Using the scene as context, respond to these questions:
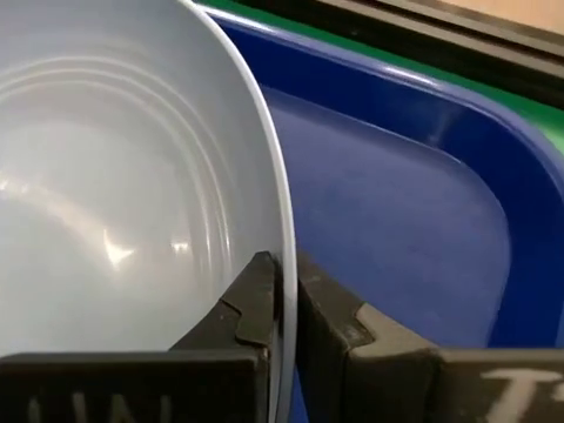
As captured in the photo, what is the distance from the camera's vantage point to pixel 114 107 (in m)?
0.135

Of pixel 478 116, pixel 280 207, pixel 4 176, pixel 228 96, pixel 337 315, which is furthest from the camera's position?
pixel 478 116

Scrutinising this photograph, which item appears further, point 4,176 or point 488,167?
point 488,167

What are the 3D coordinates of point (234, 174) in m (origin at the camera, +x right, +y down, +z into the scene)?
(-0.015, -0.011, 0.115)

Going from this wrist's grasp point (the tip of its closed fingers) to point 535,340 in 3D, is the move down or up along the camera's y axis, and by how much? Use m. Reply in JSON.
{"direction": "down", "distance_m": 0.029}

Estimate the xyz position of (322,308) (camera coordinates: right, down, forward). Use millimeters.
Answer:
(7, 18, 73)

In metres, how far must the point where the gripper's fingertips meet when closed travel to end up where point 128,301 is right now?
0.057

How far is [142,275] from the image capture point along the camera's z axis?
0.127m

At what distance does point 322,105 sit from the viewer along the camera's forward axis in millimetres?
202

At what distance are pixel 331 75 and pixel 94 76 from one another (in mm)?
113

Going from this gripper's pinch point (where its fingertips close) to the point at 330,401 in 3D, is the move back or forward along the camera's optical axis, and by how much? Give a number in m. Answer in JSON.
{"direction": "back", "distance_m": 0.042}

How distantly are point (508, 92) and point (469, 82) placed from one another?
1.9cm

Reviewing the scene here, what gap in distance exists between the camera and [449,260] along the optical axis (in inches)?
6.59

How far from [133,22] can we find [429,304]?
15.4 cm

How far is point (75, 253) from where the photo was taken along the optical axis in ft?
0.427

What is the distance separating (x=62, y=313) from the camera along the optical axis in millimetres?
125

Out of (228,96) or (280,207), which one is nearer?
(280,207)

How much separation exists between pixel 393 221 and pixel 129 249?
113 mm

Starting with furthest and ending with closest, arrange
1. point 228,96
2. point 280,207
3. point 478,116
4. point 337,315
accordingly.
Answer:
point 478,116, point 228,96, point 280,207, point 337,315

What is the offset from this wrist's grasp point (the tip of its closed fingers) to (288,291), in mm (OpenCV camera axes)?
(0, 1, -24)

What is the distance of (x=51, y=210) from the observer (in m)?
0.134

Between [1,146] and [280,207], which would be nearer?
[280,207]

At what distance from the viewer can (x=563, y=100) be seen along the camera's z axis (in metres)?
0.196

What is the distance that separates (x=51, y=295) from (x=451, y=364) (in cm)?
13.3

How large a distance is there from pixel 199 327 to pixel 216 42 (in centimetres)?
8.3

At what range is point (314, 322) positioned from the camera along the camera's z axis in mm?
75

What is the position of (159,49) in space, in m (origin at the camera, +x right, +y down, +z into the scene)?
(-0.041, -0.054, 0.123)
